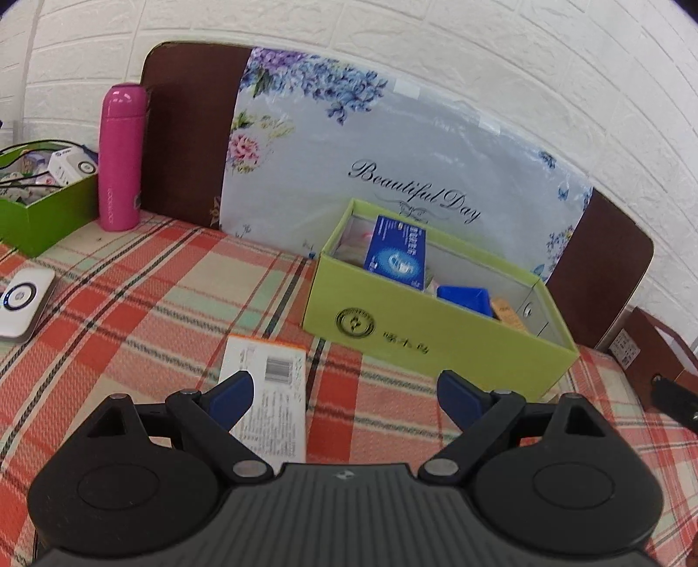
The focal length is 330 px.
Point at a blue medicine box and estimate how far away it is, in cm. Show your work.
Location: (397, 253)
Edge pixels: (370, 242), (425, 260)
Apparent span = sqrt((425 - 370)^2 + (260 - 242)^2) = 58 px
True span: about 5.6 cm
Distance = focal length * true span / apparent span = 330 * 5.6 / 58 = 31.9 cm
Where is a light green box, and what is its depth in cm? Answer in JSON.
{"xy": [436, 340], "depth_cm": 28.5}
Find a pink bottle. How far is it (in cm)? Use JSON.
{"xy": [120, 157], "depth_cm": 30.7}
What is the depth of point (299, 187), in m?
0.385
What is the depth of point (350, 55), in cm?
31.0
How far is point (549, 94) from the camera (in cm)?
29.9
